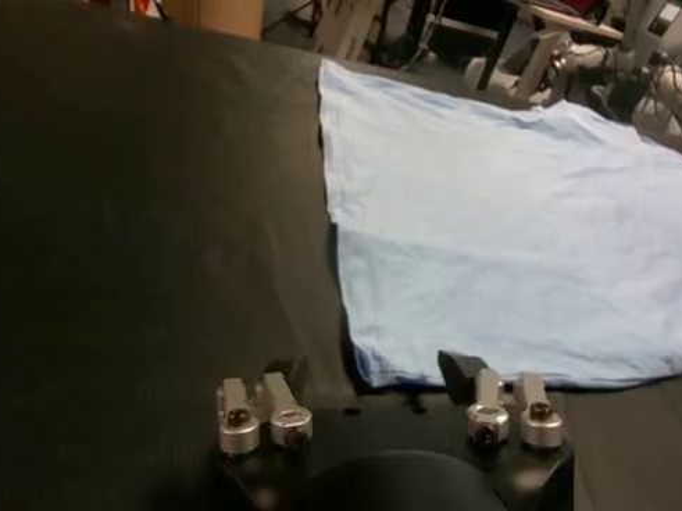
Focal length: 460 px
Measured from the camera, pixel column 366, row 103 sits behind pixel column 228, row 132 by 0.102 m.
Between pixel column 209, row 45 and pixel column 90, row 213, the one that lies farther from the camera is pixel column 209, row 45.
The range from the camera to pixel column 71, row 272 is 0.249 m.
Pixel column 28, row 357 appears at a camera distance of 0.208 m.
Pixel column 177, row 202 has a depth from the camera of 0.312 m.
